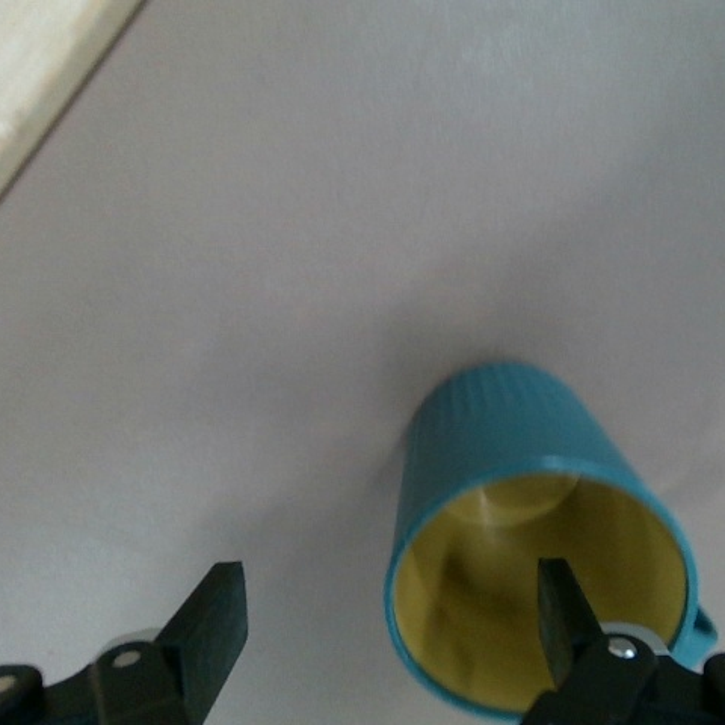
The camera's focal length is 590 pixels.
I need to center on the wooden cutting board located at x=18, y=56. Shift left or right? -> Left, that's it.
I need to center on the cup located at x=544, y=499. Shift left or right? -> Right, that's it.
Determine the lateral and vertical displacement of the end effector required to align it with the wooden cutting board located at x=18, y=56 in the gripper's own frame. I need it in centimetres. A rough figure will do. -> Move the gripper 12cm left and 15cm up.
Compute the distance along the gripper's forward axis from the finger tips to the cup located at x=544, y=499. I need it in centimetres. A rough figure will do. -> 7cm from the fingertips.
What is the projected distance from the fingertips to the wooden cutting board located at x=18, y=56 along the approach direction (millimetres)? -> Estimated 34mm.
